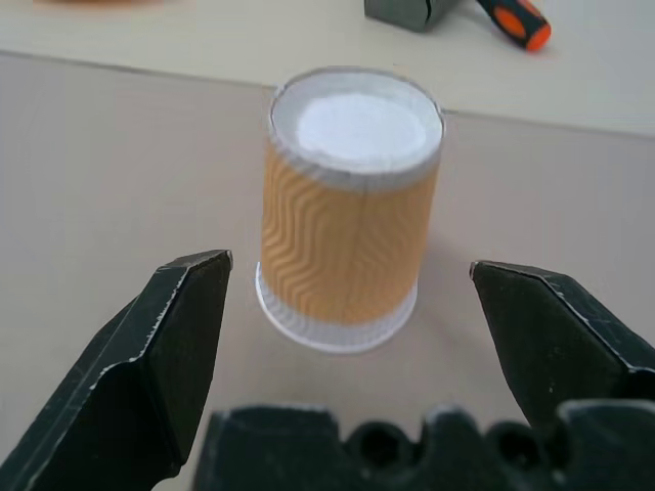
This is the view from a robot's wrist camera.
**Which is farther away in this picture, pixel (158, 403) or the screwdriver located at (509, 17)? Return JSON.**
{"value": "screwdriver located at (509, 17)"}

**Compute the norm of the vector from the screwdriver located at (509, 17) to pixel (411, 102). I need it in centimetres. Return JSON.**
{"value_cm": 26.3}

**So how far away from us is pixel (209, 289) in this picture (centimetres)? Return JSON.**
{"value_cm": 8.4}

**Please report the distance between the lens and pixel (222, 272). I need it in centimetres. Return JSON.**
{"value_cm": 9.6}

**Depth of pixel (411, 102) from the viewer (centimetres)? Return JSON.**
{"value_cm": 14.5}

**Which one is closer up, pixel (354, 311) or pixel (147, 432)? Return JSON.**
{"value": "pixel (147, 432)"}

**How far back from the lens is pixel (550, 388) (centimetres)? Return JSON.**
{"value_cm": 7.2}

